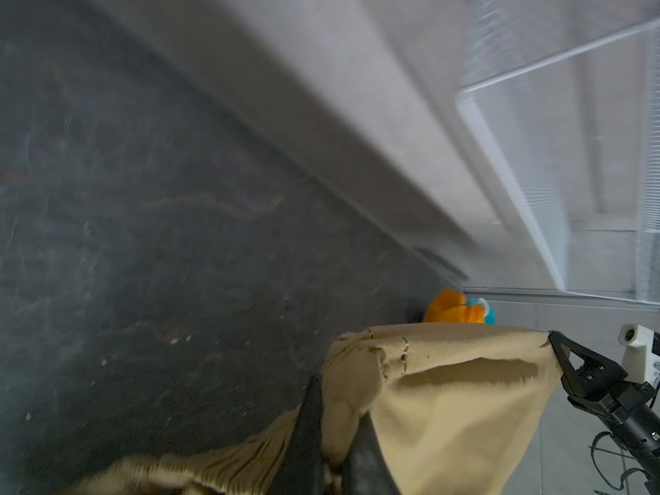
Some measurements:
Not the pixel distance, the real one: how far is the spot at pixel [182, 180] from the spot at pixel [411, 45]?
a) 21.4 in
b) 5.9 in
c) 3.1 in
d) 11.3 in
Answer: d) 11.3 in
Farther one, the spot at pixel [576, 297] or the spot at pixel [64, 96]?
a) the spot at pixel [64, 96]
b) the spot at pixel [576, 297]
Answer: b) the spot at pixel [576, 297]
In three-dimensional space, how far apart are the spot at pixel [576, 297] and the spot at pixel [64, 96]?
a) 42.9 in
b) 23.7 in
Answer: a) 42.9 in
I'm wondering how far the spot at pixel [387, 315] is from the spot at pixel [378, 81].
a) 16.5 in
b) 10.3 in
Answer: a) 16.5 in
Is the spot at pixel [378, 81] nearer to the camera than the spot at pixel [387, 315], or the other way round?
a) the spot at pixel [378, 81]
b) the spot at pixel [387, 315]
Answer: a) the spot at pixel [378, 81]
What distance is the spot at pixel [187, 228] from the camera at?
a) 26.3 in
b) 6.1 in
c) 12.6 in
Answer: c) 12.6 in
